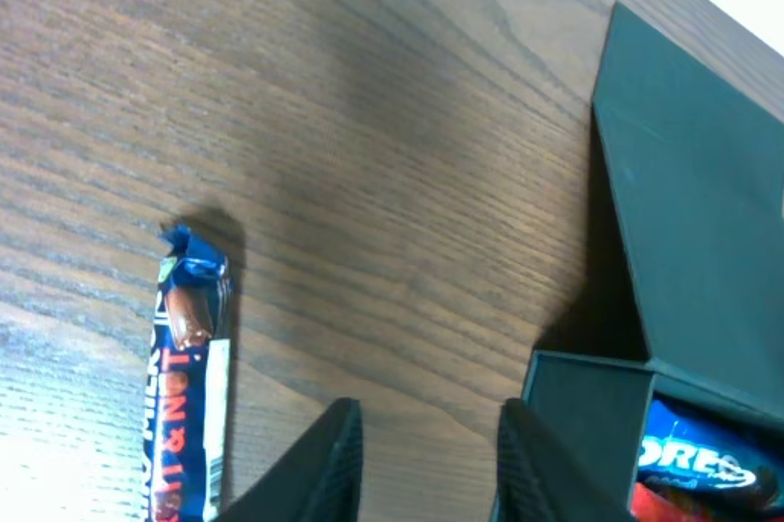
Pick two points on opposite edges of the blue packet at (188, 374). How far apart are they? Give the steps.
True span ≈ 2.8 cm
Edges: (148, 371), (227, 377)
Span in pixels = √((227 − 148)² + (377 − 371)²) = 79 px
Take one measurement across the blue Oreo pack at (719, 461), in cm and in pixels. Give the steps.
True span ≈ 3.6 cm
Edges: (706, 492), (732, 432)
Span in pixels = √((732 − 706)² + (492 − 432)²) = 65 px
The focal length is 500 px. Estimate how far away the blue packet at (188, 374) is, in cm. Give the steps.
Distance from the camera = focal length × true span / span in pixels = 500 × 2.8 / 79 = 17.7 cm
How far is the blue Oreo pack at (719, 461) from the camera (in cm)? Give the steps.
Distance from the camera = focal length × true span / span in pixels = 500 × 3.6 / 65 = 27.7 cm
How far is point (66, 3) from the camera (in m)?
0.20
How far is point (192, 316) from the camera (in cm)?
18.5
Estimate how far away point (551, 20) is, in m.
0.31
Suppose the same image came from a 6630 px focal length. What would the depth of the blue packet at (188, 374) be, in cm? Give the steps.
Distance from the camera = focal length × true span / span in pixels = 6630 × 2.8 / 79 = 235.0 cm
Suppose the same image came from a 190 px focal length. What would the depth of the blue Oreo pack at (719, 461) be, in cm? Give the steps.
Distance from the camera = focal length × true span / span in pixels = 190 × 3.6 / 65 = 10.5 cm
